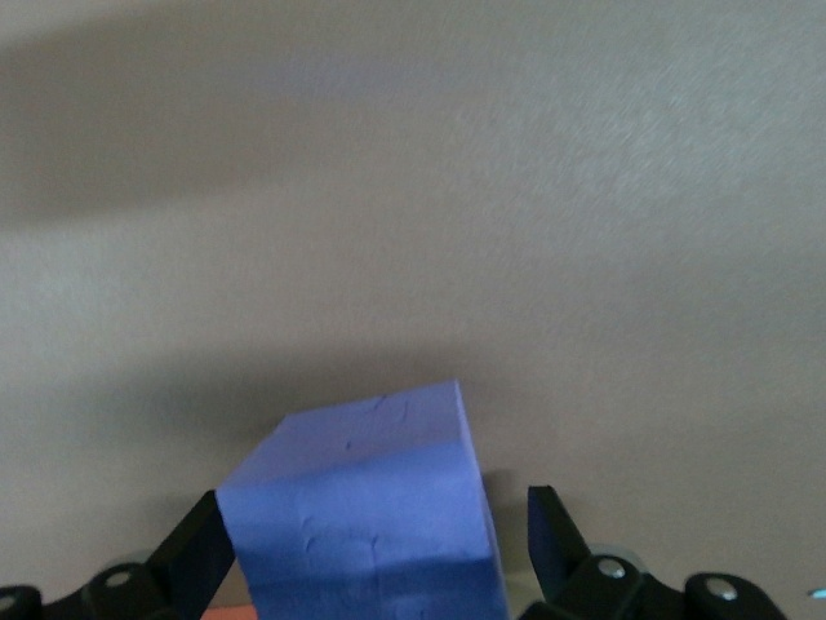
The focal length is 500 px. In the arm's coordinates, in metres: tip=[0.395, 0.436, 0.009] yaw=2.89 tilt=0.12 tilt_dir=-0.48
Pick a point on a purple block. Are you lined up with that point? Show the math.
Purple block: pixel (364, 510)
Going straight down, the gripper lands at: (383, 493)
Gap right in the picture: about 0.004 m
Gap up in the picture: about 0.019 m (measured in the arm's xy plane; from this camera angle, the point appears below the landing spot)
Picture right, in the arm's axes = (cos(yaw), sin(yaw)) = (cos(2.89), sin(2.89)) = (-0.969, 0.249)
Picture up, in the arm's axes = (-sin(yaw), cos(yaw)) = (-0.249, -0.969)
Move = gap right * picture right + gap up * picture up = 0.004 * (-0.969, 0.249) + 0.019 * (-0.249, -0.969) = (-0.009, -0.017) m
Target = tip + move = (0.395, 0.436) + (-0.009, -0.017) = (0.386, 0.419) m
Distance to move = sqrt((-0.009)^2 + (-0.017)^2) = 0.019 m
Lined up (within 0.02 m)? 0.019 < 0.02, so yes
